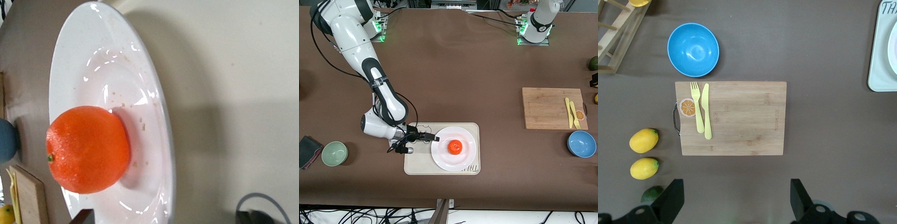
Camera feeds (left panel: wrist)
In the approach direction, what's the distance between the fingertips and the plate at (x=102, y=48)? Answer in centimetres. 7.0
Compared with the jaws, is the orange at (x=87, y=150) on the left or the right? left
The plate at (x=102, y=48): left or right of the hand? left
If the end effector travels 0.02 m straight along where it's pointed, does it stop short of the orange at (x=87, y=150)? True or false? true
